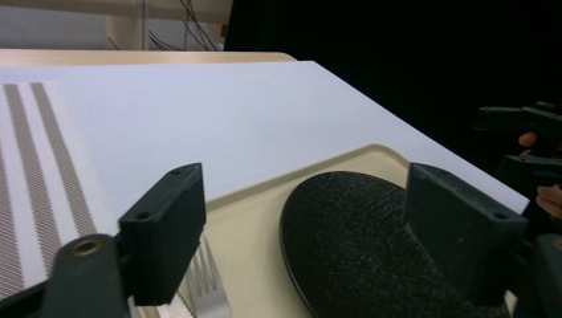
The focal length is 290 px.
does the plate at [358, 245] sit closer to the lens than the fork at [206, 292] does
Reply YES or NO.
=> NO
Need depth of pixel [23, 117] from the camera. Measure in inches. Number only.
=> 11.4
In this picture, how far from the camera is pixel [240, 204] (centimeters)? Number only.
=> 28.0
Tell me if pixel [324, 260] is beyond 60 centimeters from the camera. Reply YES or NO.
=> NO
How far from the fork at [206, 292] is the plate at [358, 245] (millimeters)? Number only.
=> 141
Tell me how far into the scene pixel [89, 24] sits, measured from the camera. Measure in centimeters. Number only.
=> 138.1
